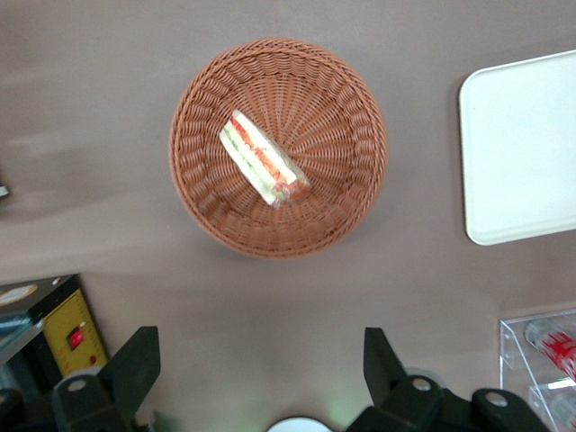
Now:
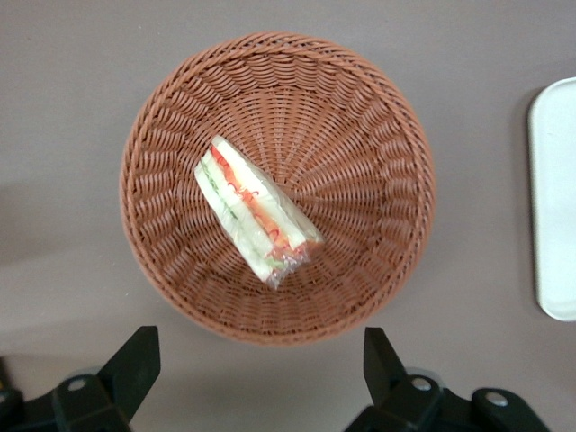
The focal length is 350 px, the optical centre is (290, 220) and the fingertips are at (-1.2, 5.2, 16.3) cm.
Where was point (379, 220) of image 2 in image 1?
[351, 171]
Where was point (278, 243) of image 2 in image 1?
[279, 181]
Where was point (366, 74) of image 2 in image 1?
[339, 67]
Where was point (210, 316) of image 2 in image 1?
[231, 238]
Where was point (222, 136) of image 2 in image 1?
[239, 110]
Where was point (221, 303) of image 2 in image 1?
[238, 230]
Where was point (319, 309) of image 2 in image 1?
[307, 234]
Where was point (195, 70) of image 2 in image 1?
[222, 64]
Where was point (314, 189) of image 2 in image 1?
[304, 148]
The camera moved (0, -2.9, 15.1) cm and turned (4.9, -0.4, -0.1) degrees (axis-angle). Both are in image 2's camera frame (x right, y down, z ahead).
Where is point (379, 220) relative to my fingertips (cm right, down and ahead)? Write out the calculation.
In image 1: (351, 171)
Lens distortion: small
Without the rotation = (351, 171) rotated by (-4.9, 0.4, 0.1) degrees = (353, 201)
Shift in x = 353 - 379 = -26 px
Pixels from centre = 353 - 290 = 63 px
Depth = (focal length · move right - pixels from centre · move ahead) / shift = (350 · 0 - 63 · 15.1) / (-26) = (0 - 951.3) / (-26) = -951.3 / (-26) = 36.6 cm
Right of the camera = (x - centre x) · depth / focal length = (379 - 290) · 36.6 / 350 = 9.3 cm
Down from the camera = (y - centre y) · depth / focal length = (220 - 220) · 36.6 / 350 = 0.0 cm
Offset = (right, down, depth) - fingertips = (9.3, 0.0, 36.6) - (-1.2, 5.2, 16.3) = (10.5, -5.2, 20.3) cm
Would the fingertips close on that exact spot? no
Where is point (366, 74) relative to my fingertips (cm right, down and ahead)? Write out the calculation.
In image 1: (339, 67)
Lens distortion: small
Without the rotation = (339, 67) rotated by (-4.9, 0.4, 0.1) degrees = (340, 101)
Shift in y = 101 - 74 = 27 px
Pixels from centre = 101 - 220 = -119 px
Depth = (focal length · move down - pixels from centre · move ahead) / shift = (350 · (-2.9) - (-119) · 15.1) / 27 = (-1015 - (-1796.9)) / 27 = 781.9 / 27 = 29.0 cm
Right of the camera = (x - centre x) · depth / focal length = (366 - 290) · 29.0 / 350 = 6.3 cm
Down from the camera = (y - centre y) · depth / focal length = (74 - 220) · 29.0 / 350 = -12.1 cm
Offset = (right, down, depth) - fingertips = (6.3, -12.1, 29.0) - (-1.2, 5.2, 16.3) = (7.5, -17.3, 12.7) cm
Would the fingertips close on that exact spot? no
